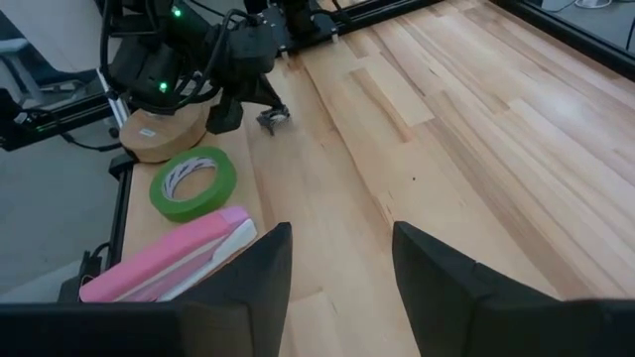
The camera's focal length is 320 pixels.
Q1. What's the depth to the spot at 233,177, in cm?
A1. About 45.7 centimetres.

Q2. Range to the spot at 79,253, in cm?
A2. About 156.7 centimetres.

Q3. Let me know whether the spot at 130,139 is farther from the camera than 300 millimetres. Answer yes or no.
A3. Yes.

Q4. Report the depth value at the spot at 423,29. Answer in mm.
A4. About 614 millimetres.

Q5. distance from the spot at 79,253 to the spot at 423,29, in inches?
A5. About 70.2 inches.

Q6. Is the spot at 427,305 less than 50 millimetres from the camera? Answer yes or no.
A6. No.

